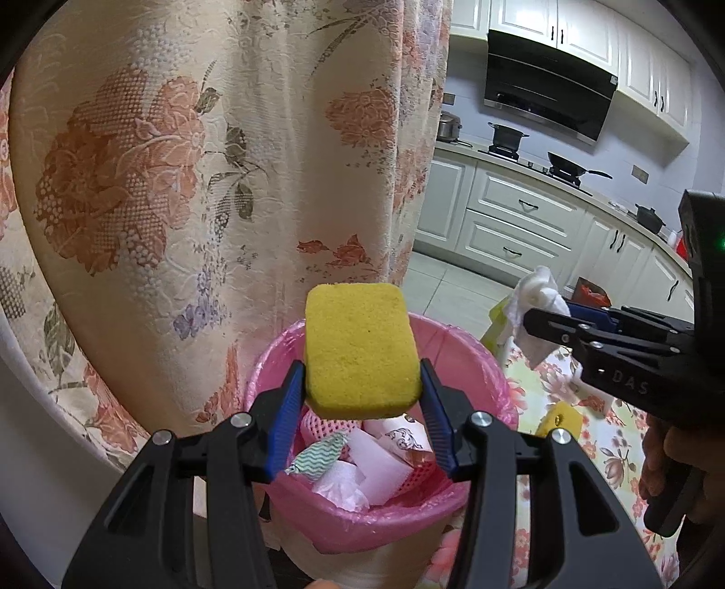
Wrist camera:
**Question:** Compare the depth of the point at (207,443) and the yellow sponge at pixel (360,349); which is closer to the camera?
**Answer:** the point at (207,443)

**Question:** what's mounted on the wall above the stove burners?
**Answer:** a black range hood is above the burners.

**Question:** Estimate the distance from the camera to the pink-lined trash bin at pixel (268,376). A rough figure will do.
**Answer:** ~0.25 metres

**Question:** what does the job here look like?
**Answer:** it looks like trash is being cleared off a table and thrown away.

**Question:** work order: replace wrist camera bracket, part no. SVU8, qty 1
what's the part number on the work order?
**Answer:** SVU8

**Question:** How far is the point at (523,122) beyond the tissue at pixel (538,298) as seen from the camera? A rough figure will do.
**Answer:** ~1.33 metres

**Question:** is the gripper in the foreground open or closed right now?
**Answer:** closed on a yellow block

